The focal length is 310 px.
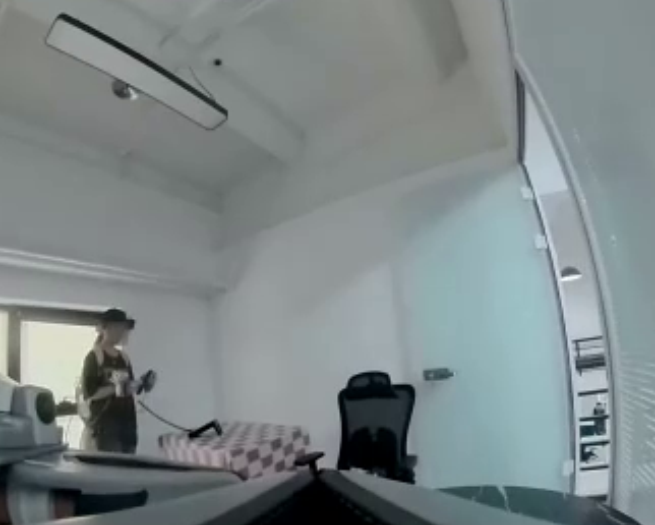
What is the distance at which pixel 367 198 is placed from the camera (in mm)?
2644

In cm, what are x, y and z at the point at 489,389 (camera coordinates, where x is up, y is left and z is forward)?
(-80.8, -108.1, 177.0)

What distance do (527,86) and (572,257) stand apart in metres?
1.67

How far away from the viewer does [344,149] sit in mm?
2915

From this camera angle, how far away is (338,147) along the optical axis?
2968mm

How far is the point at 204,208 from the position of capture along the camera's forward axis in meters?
3.48

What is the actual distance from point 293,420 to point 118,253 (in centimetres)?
218.4

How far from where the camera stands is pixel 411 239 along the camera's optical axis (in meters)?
2.34

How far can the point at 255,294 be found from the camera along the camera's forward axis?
3046 mm

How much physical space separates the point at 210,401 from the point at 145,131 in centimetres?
281.4

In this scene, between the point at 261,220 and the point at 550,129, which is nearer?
the point at 550,129

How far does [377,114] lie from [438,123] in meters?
0.61

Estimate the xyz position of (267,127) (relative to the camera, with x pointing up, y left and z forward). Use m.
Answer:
(1.303, 0.563, 2.875)

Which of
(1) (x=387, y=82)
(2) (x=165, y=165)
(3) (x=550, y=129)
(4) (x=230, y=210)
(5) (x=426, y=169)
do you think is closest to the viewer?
(3) (x=550, y=129)

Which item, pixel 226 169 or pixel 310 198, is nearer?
pixel 310 198

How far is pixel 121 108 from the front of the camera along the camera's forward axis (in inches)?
91.58

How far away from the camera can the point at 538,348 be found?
1.69m

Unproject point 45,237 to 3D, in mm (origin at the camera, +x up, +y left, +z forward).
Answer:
(301, 2257, 1988)

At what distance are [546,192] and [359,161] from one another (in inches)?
62.56

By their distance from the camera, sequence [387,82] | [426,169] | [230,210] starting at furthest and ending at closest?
[230,210] > [387,82] > [426,169]

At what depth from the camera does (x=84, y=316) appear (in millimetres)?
2412

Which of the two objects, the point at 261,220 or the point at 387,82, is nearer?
the point at 387,82

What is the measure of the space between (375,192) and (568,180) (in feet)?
5.59
